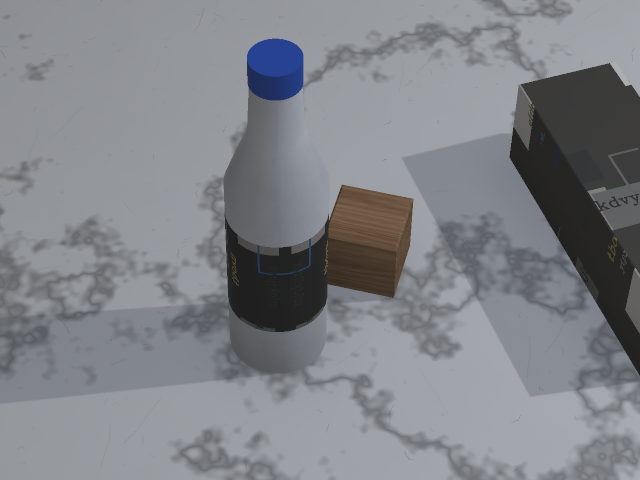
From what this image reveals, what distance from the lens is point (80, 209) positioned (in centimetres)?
116.3

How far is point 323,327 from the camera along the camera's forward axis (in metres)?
1.07

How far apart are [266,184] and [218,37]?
0.34m

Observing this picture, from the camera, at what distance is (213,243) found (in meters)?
1.14

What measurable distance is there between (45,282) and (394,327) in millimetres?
225

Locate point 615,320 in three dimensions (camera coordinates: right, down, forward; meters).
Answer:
(0.183, 0.050, 1.088)

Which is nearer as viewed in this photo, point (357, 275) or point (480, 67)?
point (357, 275)

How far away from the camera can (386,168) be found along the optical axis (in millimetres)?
1192

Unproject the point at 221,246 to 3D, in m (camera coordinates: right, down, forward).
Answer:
(-0.064, 0.004, 1.142)

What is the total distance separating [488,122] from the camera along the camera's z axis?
1.22 m

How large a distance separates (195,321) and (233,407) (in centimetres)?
7.2

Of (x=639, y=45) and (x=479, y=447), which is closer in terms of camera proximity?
(x=479, y=447)

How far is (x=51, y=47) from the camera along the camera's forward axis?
4.170ft

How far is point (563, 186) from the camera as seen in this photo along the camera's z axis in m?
1.12

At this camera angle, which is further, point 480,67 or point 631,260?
point 480,67

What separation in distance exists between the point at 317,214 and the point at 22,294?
23.3 centimetres

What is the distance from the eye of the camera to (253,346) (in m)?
1.06
